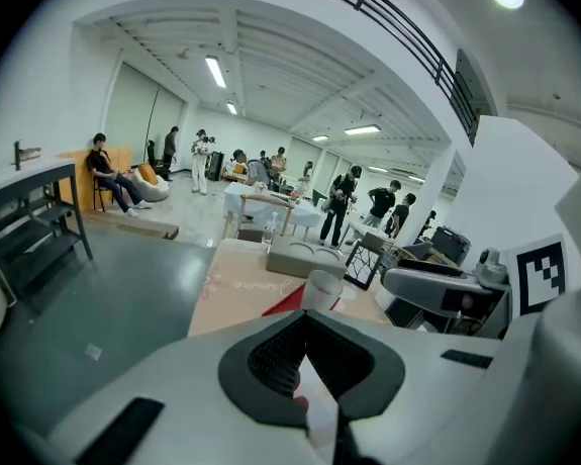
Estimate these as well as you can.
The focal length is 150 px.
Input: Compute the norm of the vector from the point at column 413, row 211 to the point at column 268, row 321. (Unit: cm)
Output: approx. 281.5cm
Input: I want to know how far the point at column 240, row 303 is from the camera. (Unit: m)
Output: approx. 0.301m
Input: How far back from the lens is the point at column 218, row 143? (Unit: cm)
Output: approx. 452.2cm
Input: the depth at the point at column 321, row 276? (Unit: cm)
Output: approx. 31.7cm
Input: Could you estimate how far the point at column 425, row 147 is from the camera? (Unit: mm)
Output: approx. 2212mm
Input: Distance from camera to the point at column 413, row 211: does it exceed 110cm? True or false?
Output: true
